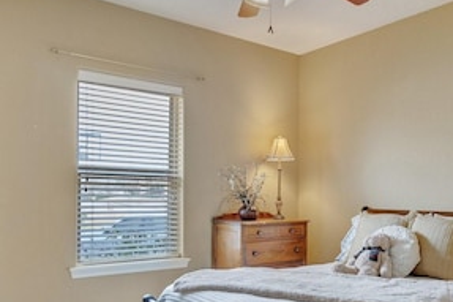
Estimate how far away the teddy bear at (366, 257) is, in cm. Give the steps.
Edge pixels: (335, 266), (392, 266)
Physical size: about 36.5 cm
Size in the image = 392 - 335 = 57 px
Focal length: about 460 px
Distance = focal length * physical size / size in the image = 460 * 36.5 / 57 = 294.6 cm
